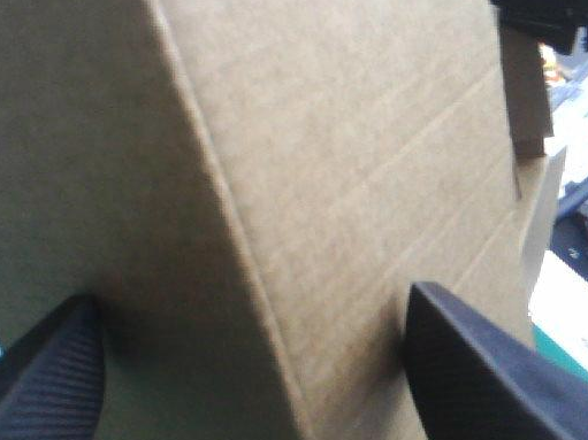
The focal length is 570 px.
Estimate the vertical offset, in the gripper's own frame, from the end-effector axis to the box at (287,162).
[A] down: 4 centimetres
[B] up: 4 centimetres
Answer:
B
